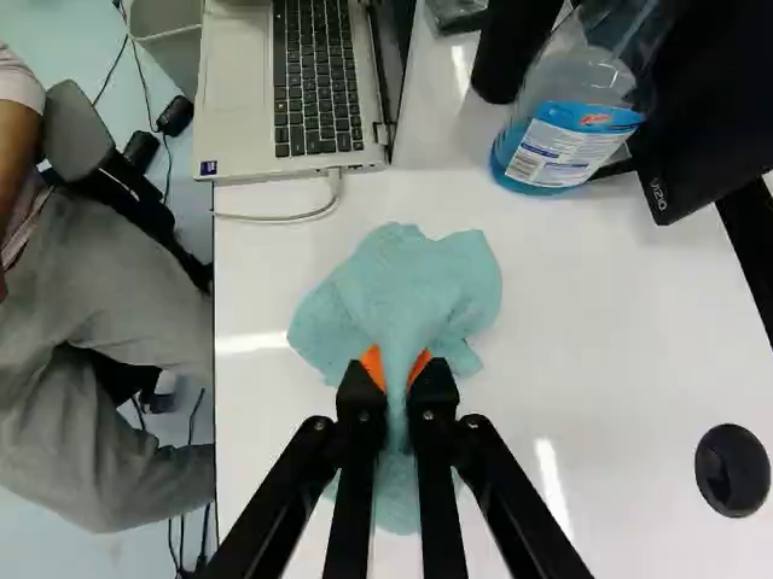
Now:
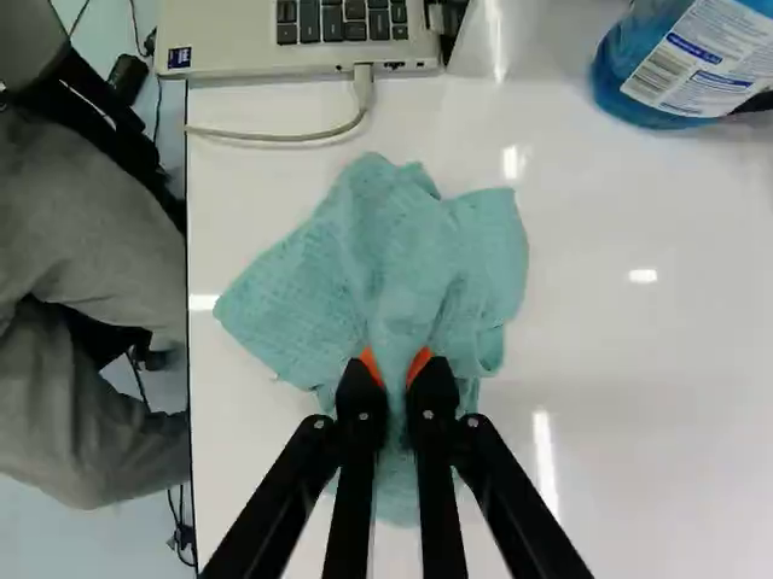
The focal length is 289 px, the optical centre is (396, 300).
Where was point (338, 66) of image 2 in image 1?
[318, 169]
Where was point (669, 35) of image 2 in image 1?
[522, 144]
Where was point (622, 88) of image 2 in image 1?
[506, 173]
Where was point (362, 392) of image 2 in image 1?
moved
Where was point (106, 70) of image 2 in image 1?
[123, 145]
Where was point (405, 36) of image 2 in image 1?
[361, 148]
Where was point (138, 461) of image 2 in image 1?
[149, 489]
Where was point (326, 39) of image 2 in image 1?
[309, 152]
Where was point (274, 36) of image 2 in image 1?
[274, 152]
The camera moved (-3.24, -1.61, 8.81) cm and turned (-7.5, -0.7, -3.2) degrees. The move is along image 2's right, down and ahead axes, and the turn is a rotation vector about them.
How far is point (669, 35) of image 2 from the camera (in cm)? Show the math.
Match in image 1: (522, 144)
Lens distortion: too large to triangulate
Depth by eye ≈ 16.4 cm
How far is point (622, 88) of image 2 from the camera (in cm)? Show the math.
Match in image 1: (506, 173)
Lens distortion: too large to triangulate
Depth by eye ≈ 20.5 cm
